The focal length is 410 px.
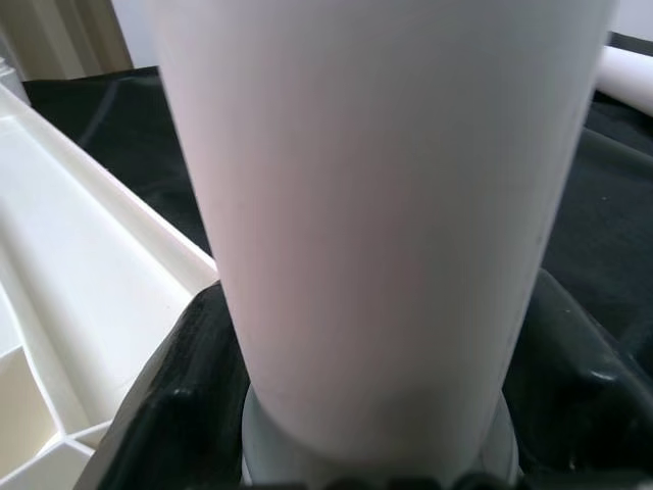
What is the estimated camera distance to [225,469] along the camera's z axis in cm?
6.2

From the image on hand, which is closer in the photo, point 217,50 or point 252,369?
point 217,50

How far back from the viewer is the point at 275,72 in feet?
0.127

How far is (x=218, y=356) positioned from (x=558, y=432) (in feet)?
0.172

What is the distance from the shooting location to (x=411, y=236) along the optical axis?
0.044 m

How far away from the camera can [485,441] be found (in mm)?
65

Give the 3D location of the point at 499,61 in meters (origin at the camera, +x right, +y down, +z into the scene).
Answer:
(0.015, -0.016, 0.036)

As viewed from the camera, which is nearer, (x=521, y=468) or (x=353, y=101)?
(x=353, y=101)

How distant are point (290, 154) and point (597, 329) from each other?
0.055 metres

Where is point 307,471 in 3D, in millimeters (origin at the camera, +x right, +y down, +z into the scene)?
(-3, 34, 61)

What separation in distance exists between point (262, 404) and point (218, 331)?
0.013m

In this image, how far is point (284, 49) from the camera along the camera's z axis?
0.123ft

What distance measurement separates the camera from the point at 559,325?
6.3cm

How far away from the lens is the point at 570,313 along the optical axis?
2.53 inches

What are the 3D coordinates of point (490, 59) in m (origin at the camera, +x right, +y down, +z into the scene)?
(0.014, -0.016, 0.036)

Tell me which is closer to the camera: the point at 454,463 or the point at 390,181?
the point at 390,181

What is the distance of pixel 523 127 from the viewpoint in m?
0.040

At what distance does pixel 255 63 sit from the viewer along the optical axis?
0.039 meters

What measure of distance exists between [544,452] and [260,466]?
4.3 centimetres
